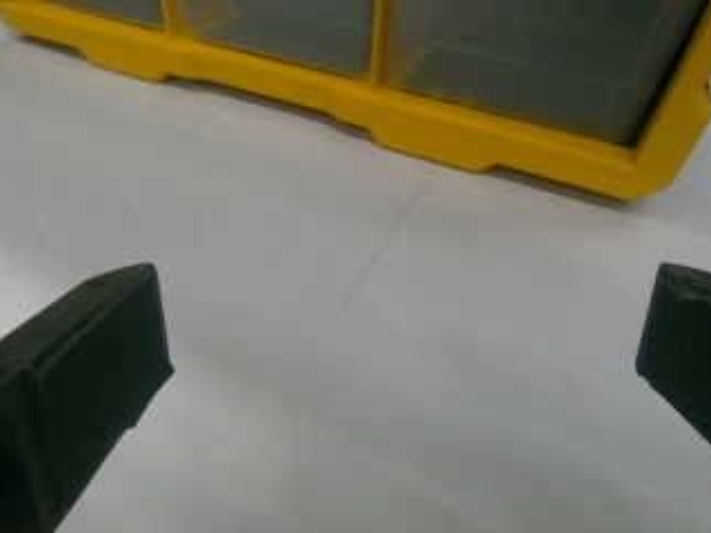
[request] Is the surface at (392, 134) further away from the camera than the surface at (287, 478)? Return a boolean.
[reply] true
[request] Is the surface at (465, 189) further away from the camera than the surface at (545, 358)? Return a boolean.
[reply] true
[request] Tell me the distance between the camera and the surface at (501, 252). Give it in mm.
[reply] Estimated at 192 mm.
[request] Depth of the surface at (641, 121) from the viewer? Give it in mm.
[reply] About 194 mm from the camera.
[request] I'd like the distance from the camera to the surface at (694, 114). Give it in mm.
[reply] 174 mm from the camera.
